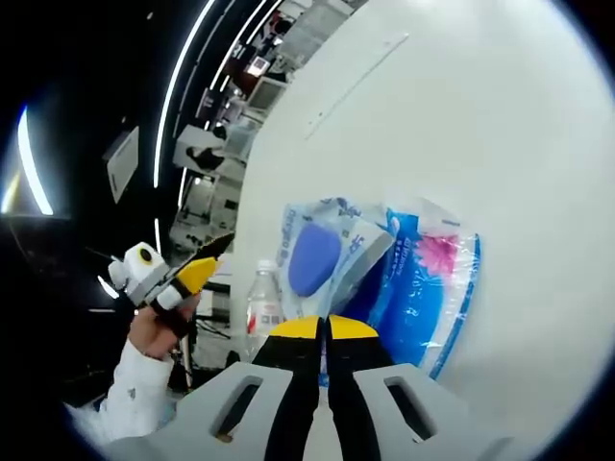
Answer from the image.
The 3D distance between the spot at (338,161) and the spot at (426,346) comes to 23.5 cm.
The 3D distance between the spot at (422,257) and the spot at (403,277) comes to 1.7 cm.
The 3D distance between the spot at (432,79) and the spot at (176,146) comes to 618.3 cm.
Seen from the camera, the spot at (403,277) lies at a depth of 11.6 cm.
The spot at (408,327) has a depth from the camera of 10.3 cm.
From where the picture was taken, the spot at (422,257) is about 11.4 cm away.
